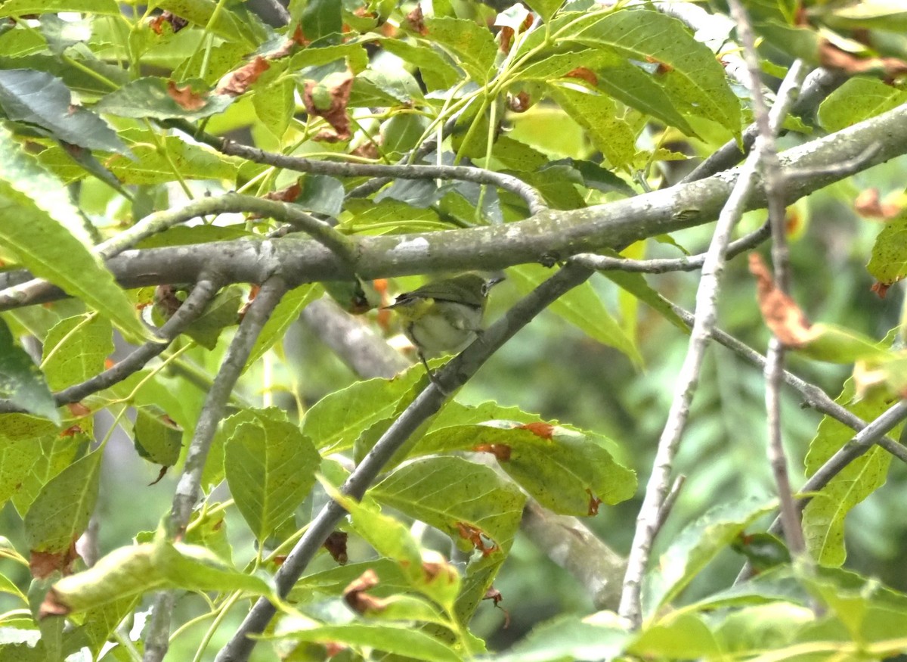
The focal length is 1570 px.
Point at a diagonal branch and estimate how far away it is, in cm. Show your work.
Pixel: (396, 440)
Edge pixels: (217, 661), (571, 263)
Size in pixels = sqrt((571 - 217)**2 + (661 - 263)**2) = 533 px
Actual size ~ 50.4 cm
Distance from the camera = focal length * actual size / size in pixels = 1570 * 50.4 / 533 = 148.5 cm
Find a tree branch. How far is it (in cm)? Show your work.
Pixel: (686, 385)
Edge pixels: (623, 612), (790, 76)
Size in pixels = sqrt((790 - 623)**2 + (612 - 76)**2) = 561 px
Actual size ~ 39.7 cm
Distance from the camera = focal length * actual size / size in pixels = 1570 * 39.7 / 561 = 111.1 cm
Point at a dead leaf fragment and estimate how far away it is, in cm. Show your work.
Pixel: (778, 308)
Edge pixels: (749, 254), (801, 346)
Size in pixels = sqrt((801 - 749)**2 + (346 - 254)**2) = 106 px
Actual size ~ 6.9 cm
Distance from the camera = focal length * actual size / size in pixels = 1570 * 6.9 / 106 = 102.2 cm
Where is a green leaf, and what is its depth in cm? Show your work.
Pixel: (153, 576)
Edge pixels: (54, 585), (267, 583)
Size in pixels = sqrt((267 - 54)**2 + (585 - 583)**2) = 213 px
Actual size ~ 14.4 cm
Distance from the camera = focal length * actual size / size in pixels = 1570 * 14.4 / 213 = 106.1 cm
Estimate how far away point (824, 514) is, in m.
1.678
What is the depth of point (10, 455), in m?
1.630
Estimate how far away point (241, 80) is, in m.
1.419
